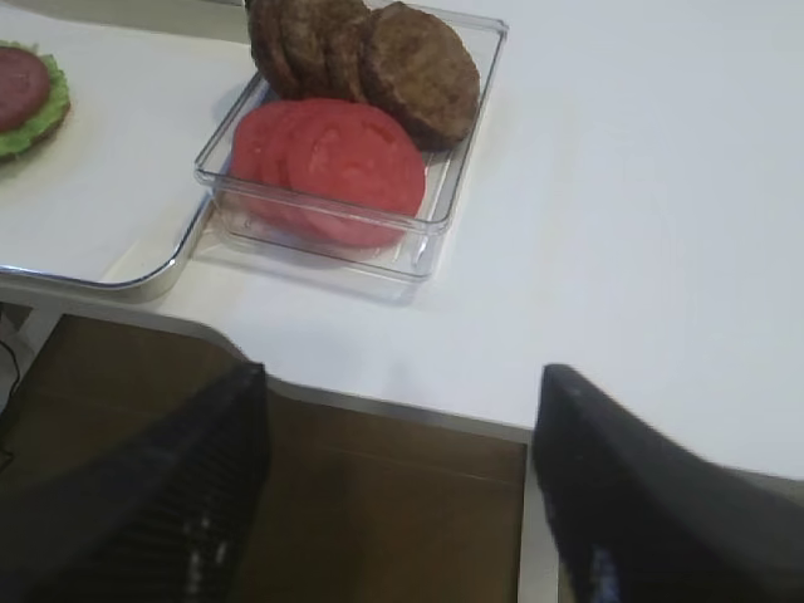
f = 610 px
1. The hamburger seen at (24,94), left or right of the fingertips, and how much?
Best guess: 8.6 inches left.
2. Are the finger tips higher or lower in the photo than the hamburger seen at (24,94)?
The finger tips are lower in the photo.
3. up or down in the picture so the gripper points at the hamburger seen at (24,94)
Up, in its own frame.
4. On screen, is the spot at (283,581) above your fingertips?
No.
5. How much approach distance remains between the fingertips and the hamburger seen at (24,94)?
Roughly 10.7 inches ahead of the tips.
